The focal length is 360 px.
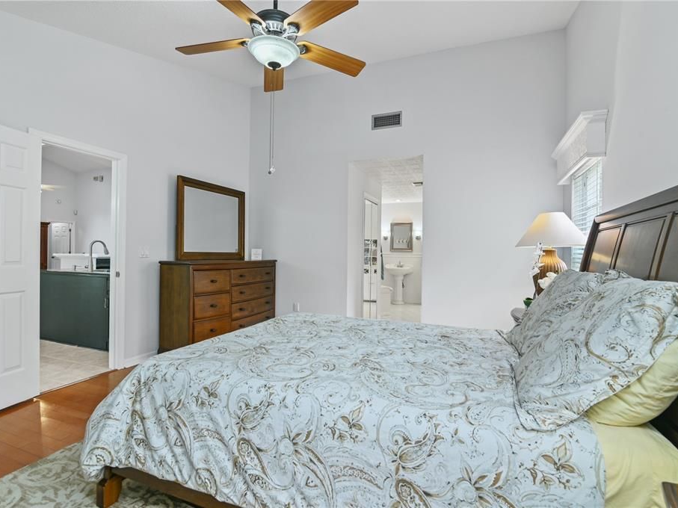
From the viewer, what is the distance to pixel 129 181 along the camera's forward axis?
3591mm

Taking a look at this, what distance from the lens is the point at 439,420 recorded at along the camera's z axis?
1.10 m

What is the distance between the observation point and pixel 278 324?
2.31 meters

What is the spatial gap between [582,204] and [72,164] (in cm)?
778

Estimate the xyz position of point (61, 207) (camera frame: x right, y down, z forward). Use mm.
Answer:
(-5211, -877, 6790)

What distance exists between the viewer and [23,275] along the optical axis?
276 cm

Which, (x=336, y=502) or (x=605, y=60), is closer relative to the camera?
(x=336, y=502)

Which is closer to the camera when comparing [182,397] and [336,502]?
[336,502]

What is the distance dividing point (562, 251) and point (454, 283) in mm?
1071

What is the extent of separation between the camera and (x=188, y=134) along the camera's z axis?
418 centimetres

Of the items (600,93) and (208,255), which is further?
(208,255)

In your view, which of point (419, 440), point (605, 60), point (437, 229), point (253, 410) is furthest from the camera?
point (437, 229)

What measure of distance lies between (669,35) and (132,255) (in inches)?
166

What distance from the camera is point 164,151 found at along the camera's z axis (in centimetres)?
393

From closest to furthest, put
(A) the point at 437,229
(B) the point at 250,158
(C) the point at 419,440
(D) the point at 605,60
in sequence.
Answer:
(C) the point at 419,440
(D) the point at 605,60
(A) the point at 437,229
(B) the point at 250,158

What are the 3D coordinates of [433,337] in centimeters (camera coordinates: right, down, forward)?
(53, 47, 200)

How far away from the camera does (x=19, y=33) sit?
2.79 metres

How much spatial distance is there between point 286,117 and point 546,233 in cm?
341

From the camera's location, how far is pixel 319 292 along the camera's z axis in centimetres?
451

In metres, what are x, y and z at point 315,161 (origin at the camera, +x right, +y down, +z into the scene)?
(-0.29, -1.16, 4.53)

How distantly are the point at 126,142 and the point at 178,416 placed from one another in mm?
3115

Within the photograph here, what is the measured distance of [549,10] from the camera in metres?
3.16

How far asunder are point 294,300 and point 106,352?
221 centimetres
